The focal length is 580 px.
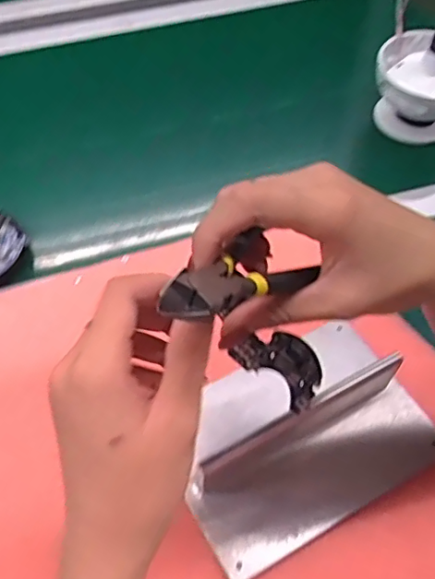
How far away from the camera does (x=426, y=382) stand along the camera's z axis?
49.8 cm

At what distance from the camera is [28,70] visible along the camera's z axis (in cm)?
79.7

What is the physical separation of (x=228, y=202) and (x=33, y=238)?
0.811m

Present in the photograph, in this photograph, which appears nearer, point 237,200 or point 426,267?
point 237,200

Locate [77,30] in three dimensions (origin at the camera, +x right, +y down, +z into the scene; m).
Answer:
(-0.200, -0.369, 0.812)

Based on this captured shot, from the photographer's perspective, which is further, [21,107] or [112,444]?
[21,107]

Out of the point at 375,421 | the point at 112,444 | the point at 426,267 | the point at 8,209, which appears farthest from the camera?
the point at 8,209

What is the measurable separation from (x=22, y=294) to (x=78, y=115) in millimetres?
412

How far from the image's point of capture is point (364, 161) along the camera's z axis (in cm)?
89.0

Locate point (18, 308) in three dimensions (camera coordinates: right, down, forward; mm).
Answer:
(-187, 18, 530)

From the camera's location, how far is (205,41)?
2.666ft

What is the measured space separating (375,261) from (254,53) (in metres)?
0.644

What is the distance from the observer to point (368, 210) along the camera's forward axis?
10.50 inches

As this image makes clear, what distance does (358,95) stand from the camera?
81.5 centimetres

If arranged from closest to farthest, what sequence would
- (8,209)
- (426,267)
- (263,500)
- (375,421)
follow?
(426,267) → (263,500) → (375,421) → (8,209)

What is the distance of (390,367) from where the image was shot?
447mm

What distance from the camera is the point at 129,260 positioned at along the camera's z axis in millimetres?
568

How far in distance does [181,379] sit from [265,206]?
0.082m

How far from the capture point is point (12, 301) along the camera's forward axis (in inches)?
20.98

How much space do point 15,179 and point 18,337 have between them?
1.579 ft

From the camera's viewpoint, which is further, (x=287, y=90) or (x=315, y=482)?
(x=287, y=90)

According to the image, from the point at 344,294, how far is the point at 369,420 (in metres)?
0.240

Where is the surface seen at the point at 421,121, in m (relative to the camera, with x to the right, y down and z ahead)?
(0.235, -0.195, 0.683)
